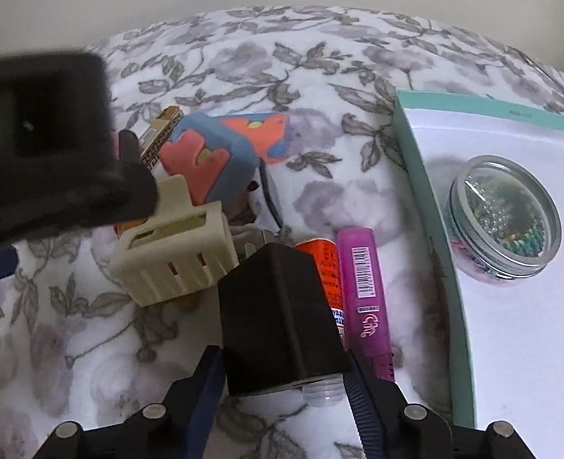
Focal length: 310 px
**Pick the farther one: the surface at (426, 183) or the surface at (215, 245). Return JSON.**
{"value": "surface at (426, 183)"}

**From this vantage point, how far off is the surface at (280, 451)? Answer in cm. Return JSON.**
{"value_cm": 11.4}

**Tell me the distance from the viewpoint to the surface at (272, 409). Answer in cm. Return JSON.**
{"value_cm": 12.5}

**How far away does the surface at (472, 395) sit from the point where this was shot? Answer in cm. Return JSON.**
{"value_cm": 9.0}

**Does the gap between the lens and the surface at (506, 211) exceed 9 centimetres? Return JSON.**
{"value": true}

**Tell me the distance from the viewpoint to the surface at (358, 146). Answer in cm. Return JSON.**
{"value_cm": 19.8}

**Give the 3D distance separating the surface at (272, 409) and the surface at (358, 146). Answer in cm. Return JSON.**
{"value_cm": 16.7}

